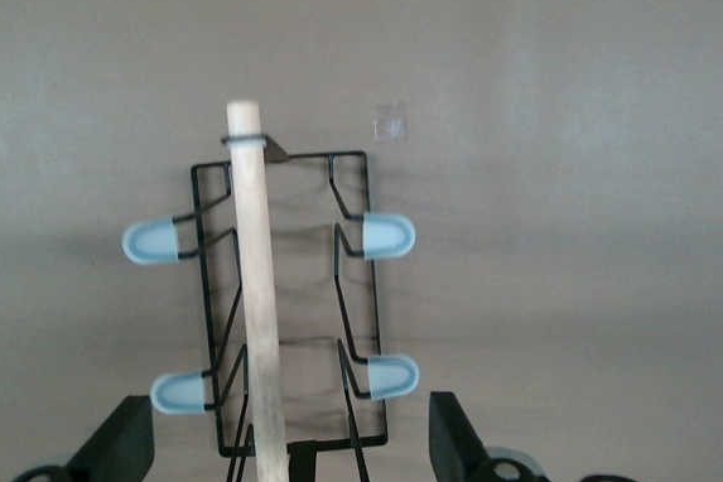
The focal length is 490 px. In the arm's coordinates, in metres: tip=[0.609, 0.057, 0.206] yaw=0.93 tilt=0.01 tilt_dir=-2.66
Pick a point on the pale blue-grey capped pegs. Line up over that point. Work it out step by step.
Pale blue-grey capped pegs: at (387, 235)
Where the gripper would land: (313, 278)
Offset right in the image ~ 0.041 m
Offset up in the image ~ 0.049 m
Image right, in the arm's axes = (cos(yaw), sin(yaw)) = (cos(0.93), sin(0.93)) = (0.598, 0.802)
Image up, in the arm's axes = (-sin(yaw), cos(yaw)) = (-0.802, 0.598)
Move = offset right * image right + offset up * image up = 0.041 * (0.598, 0.802) + 0.049 * (-0.802, 0.598) = (-0.015, 0.062) m
Target = tip + move = (0.609, 0.057) + (-0.015, 0.062) = (0.594, 0.119) m
Length of the move = sqrt((-0.015)**2 + 0.062**2) = 0.064 m
Lined up already (within 0.02 m)? 0.064 >= 0.02, so no
